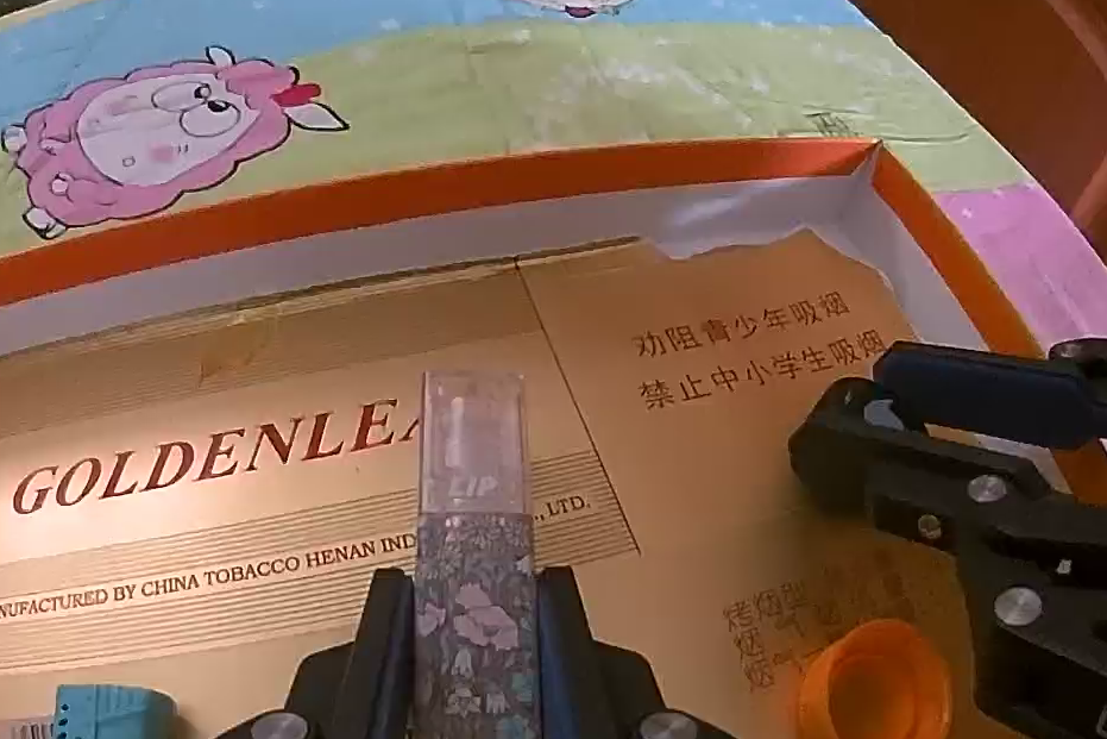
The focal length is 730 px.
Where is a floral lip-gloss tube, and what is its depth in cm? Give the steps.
Pixel: (476, 595)
Endpoints: (417, 601), (536, 596)
Size in the image = √((536 − 417)² + (601 − 596)²) = 119 px
Actual size ≈ 1.9 cm
Depth = focal length × actual size ÷ size in the image = 730 × 1.9 ÷ 119 = 11.7 cm
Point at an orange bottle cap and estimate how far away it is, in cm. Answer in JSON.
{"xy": [874, 696], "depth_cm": 11.5}
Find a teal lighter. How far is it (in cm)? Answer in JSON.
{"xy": [105, 726], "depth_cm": 10.1}
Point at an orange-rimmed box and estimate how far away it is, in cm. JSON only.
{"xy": [366, 202], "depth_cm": 16.1}
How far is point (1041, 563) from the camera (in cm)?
8.1
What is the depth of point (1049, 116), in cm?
41.3
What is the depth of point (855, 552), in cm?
14.0
